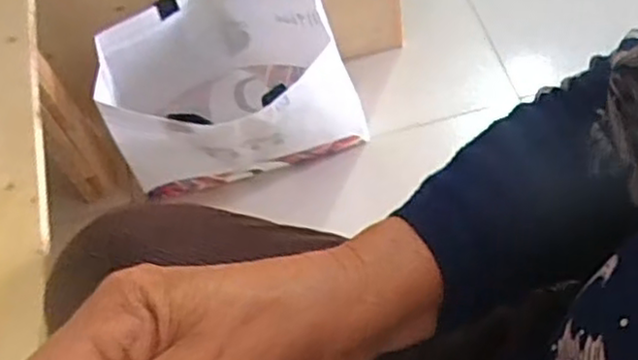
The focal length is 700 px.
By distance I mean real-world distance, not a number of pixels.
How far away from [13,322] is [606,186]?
0.41m

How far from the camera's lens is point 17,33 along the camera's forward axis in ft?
2.25

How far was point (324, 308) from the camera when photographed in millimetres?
246

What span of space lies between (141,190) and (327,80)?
33.6cm

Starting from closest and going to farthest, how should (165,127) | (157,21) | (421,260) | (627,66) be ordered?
(421,260), (627,66), (165,127), (157,21)

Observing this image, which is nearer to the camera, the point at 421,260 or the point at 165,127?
the point at 421,260

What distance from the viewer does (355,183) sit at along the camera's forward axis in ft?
3.36

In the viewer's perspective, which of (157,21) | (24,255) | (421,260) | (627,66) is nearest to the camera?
(421,260)

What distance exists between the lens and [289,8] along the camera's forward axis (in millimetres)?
1007

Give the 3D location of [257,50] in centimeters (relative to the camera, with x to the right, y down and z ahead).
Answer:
(-9.2, -20.0, 111.8)

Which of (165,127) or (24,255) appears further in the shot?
(165,127)

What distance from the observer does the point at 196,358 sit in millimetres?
227

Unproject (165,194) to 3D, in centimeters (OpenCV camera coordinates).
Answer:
(-21.9, 2.1, 106.9)

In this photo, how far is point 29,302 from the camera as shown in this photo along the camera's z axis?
1.742 ft

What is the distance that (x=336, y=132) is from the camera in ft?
3.33

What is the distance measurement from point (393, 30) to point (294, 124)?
1.338ft

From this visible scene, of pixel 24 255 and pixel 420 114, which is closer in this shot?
pixel 24 255

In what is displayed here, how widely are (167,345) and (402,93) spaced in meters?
0.97

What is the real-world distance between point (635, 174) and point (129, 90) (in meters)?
0.84

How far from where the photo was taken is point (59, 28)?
102.0 cm

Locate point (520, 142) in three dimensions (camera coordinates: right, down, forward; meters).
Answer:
(0.099, -0.019, 0.334)

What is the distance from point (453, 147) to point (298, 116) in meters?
0.28

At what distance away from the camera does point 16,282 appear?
541 millimetres
